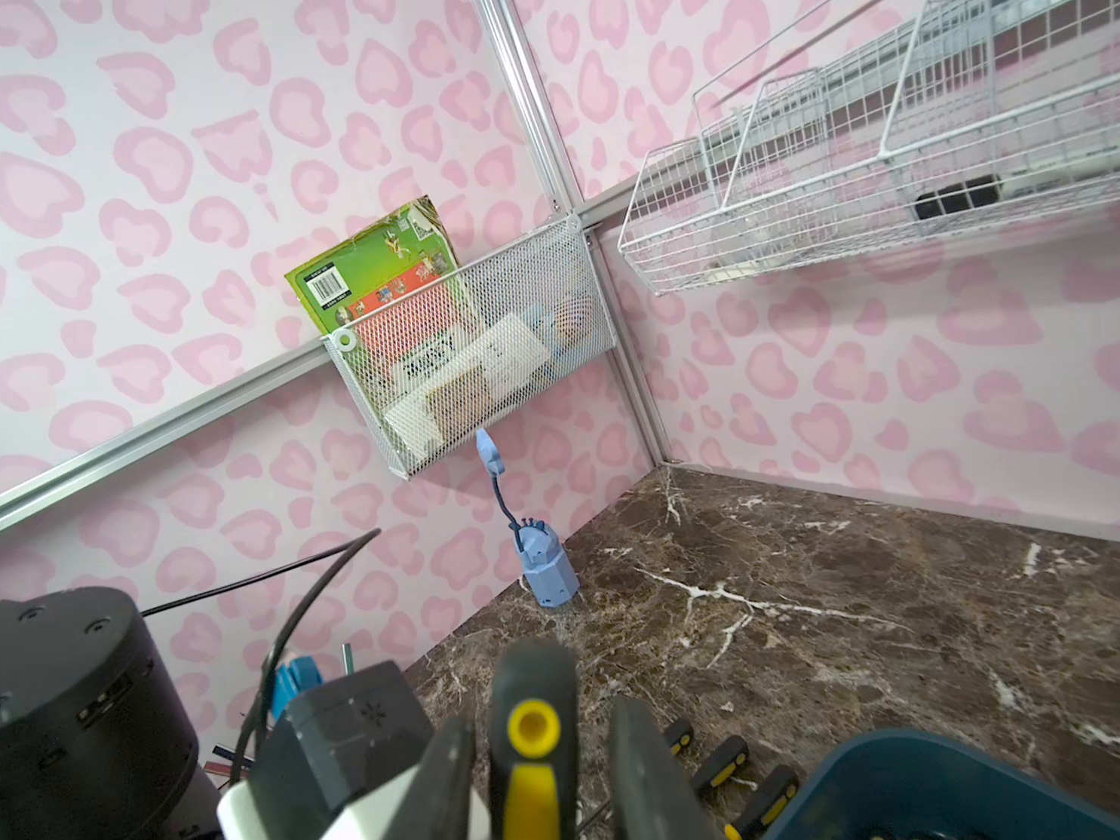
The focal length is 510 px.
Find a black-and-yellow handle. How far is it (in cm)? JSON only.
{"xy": [534, 686], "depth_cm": 8.5}
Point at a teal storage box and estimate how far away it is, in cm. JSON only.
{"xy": [906, 780], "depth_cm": 29.5}
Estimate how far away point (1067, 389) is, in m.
0.412
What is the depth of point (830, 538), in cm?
53.6
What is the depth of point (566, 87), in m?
0.682
